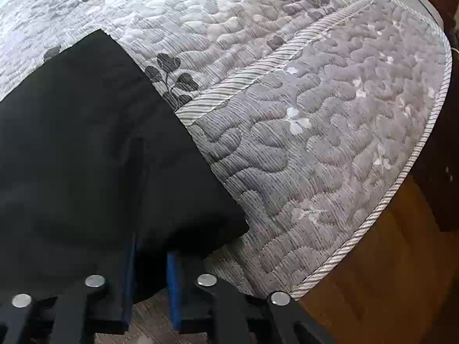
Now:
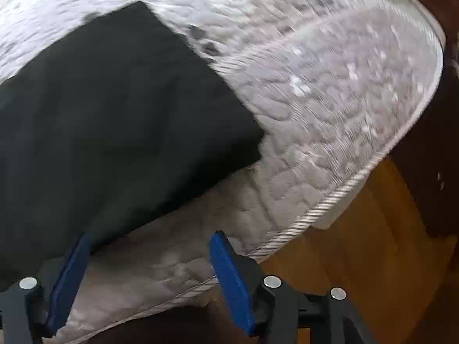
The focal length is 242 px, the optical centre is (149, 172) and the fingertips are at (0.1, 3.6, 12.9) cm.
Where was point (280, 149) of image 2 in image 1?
[273, 210]
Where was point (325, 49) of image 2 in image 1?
[325, 63]
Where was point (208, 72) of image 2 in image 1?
[175, 123]
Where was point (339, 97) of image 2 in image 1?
[346, 127]
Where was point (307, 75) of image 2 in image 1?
[306, 102]
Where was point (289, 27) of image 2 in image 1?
[280, 39]
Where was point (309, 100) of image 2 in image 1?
[309, 138]
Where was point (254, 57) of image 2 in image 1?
[240, 86]
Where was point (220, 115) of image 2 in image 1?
[188, 181]
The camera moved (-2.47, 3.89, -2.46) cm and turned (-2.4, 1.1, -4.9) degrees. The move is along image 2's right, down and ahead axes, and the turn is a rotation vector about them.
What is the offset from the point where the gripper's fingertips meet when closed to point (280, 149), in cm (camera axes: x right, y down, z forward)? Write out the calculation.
Match in image 1: (273, 210)
Lens distortion: too large to triangulate
Depth by eye: about 15.1 cm
Right of the camera: about 9.2 cm
Down from the camera: about -1.6 cm
From the fingertips = (right, down, depth) - fingertips = (9.2, -1.6, 15.1) - (0.1, 3.6, 12.9) = (9.1, -5.2, 2.2) cm
Between the fingers? no
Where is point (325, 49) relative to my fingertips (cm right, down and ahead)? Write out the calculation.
Match in image 1: (325, 63)
Lens distortion: too large to triangulate
Depth by eye: about 17.0 cm
Right of the camera: about 17.7 cm
Down from the camera: about -12.3 cm
From the fingertips = (right, down, depth) - fingertips = (17.7, -12.3, 17.0) - (0.1, 3.6, 12.9) = (17.6, -15.9, 4.1) cm
Between the fingers? no
